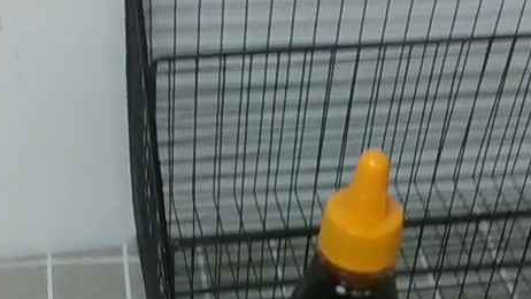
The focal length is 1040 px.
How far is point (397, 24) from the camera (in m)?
0.584
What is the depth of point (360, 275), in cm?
41.0
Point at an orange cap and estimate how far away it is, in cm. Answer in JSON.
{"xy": [362, 215], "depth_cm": 39.9}
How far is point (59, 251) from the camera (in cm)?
65.6
